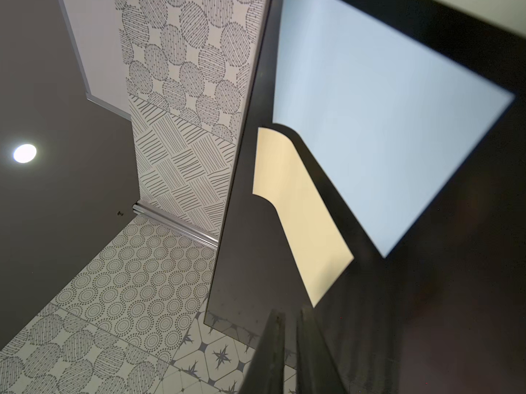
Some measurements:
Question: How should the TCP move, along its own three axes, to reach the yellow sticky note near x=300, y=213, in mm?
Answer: 6 millimeters right, 17 millimeters up and 44 millimeters forward

